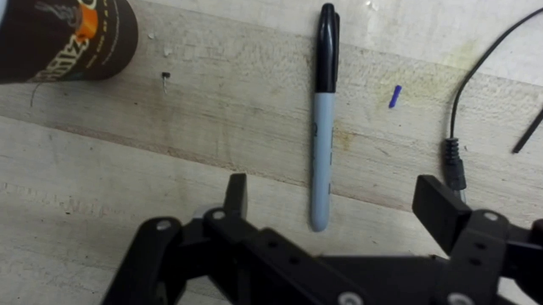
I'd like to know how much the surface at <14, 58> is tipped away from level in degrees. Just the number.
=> 79
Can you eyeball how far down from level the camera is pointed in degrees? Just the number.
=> 81
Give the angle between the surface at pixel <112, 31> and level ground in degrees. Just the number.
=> 83
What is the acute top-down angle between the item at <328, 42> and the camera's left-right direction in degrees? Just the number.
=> 89
